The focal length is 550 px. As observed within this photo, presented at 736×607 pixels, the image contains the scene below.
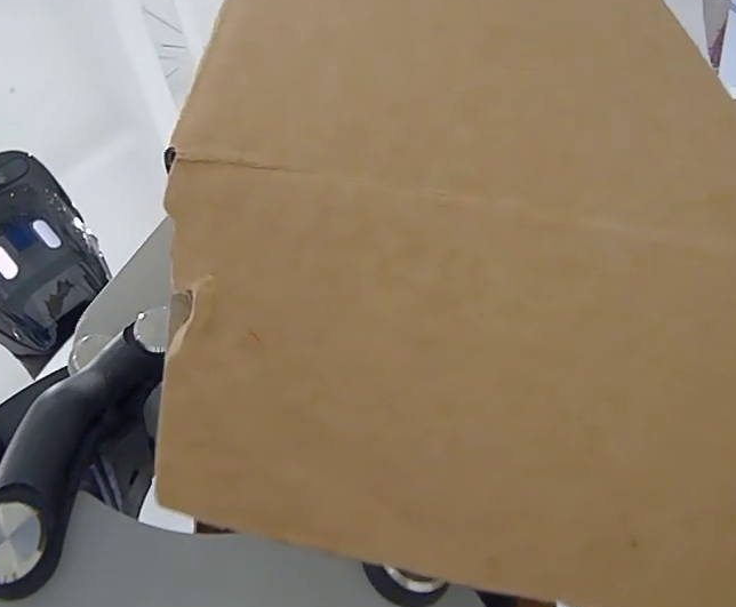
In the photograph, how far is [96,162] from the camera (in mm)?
3602

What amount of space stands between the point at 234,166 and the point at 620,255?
0.042 metres

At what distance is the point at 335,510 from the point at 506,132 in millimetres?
46

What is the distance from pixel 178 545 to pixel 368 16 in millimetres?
73

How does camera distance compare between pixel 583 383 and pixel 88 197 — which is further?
pixel 88 197

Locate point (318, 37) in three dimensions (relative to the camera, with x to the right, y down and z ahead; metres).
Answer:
(-0.007, -0.037, 0.073)

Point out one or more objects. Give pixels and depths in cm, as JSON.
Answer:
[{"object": "carton", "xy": [503, 316], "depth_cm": 5.9}]

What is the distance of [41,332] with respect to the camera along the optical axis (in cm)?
50.6

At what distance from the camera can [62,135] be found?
11.463 ft

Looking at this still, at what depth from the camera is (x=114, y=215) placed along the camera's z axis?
3.829 metres

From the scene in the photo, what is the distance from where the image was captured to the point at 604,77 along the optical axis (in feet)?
0.258

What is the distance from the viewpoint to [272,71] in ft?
0.220

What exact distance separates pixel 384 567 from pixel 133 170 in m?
4.221

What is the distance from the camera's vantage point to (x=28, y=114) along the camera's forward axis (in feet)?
10.834

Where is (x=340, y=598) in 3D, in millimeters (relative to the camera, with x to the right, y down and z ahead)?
(-4, 28, 61)

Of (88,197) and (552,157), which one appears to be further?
(88,197)

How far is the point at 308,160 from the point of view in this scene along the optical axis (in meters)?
0.060

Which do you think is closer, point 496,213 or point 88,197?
point 496,213
